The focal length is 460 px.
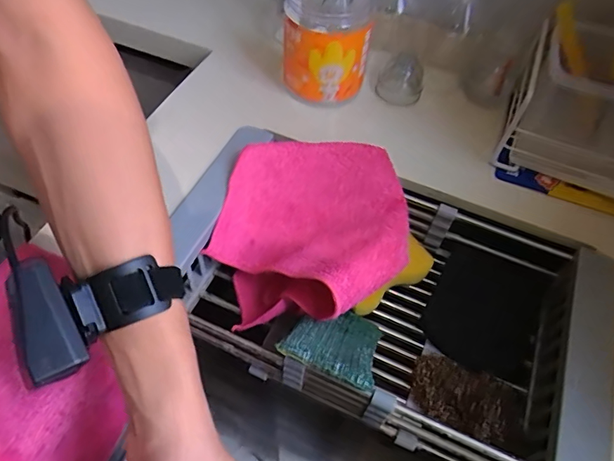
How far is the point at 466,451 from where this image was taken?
379mm

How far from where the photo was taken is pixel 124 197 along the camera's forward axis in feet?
0.925

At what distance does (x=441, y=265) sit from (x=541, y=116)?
18.5 centimetres

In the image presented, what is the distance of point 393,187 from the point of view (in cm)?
44.7

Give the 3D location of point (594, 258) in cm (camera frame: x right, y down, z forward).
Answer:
(28.1, 2.7, 45.2)

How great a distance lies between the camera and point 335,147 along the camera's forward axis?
465mm

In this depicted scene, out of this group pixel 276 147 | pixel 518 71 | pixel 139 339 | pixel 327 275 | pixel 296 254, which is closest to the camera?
pixel 139 339

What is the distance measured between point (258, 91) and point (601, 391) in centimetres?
47.9

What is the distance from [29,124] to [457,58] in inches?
18.92

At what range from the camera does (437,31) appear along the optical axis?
22.19 inches

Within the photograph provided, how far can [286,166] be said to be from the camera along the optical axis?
46.9 centimetres

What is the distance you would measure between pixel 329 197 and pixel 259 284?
0.116m

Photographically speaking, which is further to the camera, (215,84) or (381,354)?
(215,84)

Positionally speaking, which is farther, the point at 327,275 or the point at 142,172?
the point at 327,275

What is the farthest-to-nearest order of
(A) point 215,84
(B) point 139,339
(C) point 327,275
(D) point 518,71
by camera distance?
1. (A) point 215,84
2. (D) point 518,71
3. (C) point 327,275
4. (B) point 139,339

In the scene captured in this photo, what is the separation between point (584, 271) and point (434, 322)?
15.2cm

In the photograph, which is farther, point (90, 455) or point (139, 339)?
point (90, 455)

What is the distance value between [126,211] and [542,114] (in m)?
0.374

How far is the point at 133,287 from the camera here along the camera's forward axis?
0.274 metres

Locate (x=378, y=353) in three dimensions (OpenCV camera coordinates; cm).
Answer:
(7.1, 12.2, 46.2)

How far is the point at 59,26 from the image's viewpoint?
25.6cm

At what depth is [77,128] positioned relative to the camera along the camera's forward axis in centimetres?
27.0

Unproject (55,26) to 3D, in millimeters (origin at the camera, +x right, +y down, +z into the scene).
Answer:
(-138, -112, 254)
